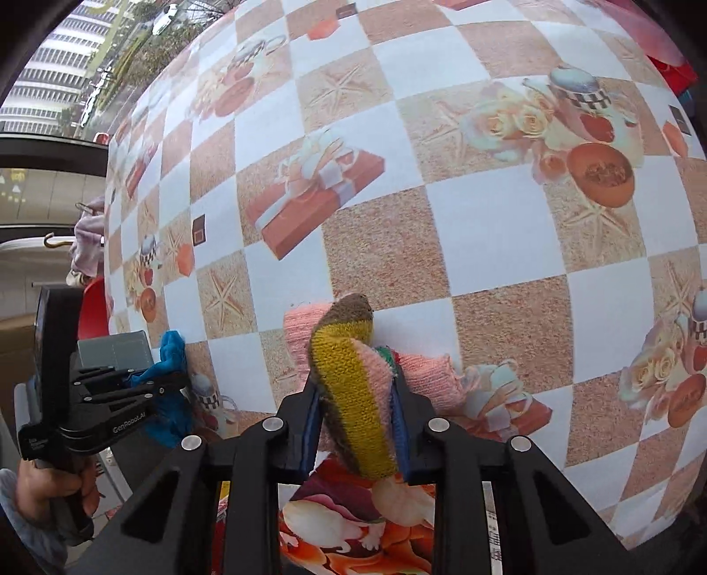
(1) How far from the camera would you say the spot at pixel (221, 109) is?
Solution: 21.7 centimetres
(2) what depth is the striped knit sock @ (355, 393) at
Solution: 9.2 centimetres
